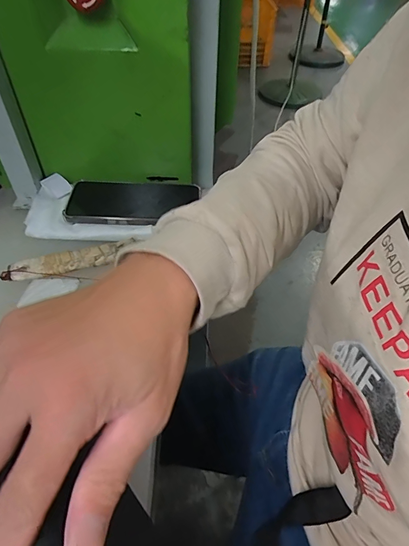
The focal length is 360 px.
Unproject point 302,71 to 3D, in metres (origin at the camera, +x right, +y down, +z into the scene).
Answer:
(0.648, -1.334, 2.417)

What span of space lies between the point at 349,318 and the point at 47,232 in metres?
0.34

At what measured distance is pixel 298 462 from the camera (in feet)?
1.15

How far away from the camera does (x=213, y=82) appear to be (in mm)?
443

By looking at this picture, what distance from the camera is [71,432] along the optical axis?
0.17 meters

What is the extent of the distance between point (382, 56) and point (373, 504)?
12.78 inches

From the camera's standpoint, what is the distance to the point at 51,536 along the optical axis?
167mm

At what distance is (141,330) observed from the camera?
0.19 metres

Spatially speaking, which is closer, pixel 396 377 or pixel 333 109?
pixel 396 377

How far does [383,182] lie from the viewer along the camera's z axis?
0.24 metres

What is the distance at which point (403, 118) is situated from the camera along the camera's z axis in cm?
24.1

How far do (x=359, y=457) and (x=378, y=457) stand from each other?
1.68 inches

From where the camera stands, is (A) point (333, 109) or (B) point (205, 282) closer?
(B) point (205, 282)

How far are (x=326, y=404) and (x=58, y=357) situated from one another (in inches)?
8.87

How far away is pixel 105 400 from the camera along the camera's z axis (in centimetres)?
17.4

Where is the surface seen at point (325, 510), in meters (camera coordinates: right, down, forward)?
(0.099, 0.196, 0.301)

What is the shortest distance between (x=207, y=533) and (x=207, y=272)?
2.794 feet

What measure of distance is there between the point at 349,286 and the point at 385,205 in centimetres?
5.9

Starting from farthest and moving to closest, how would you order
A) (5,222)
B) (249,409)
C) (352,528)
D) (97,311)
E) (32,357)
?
(249,409)
(5,222)
(352,528)
(97,311)
(32,357)

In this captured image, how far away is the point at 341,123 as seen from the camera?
30.3 cm

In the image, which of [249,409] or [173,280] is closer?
[173,280]

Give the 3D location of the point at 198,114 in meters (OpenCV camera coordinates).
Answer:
(-0.008, -0.199, 0.459)

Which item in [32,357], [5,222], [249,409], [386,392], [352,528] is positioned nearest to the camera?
[32,357]
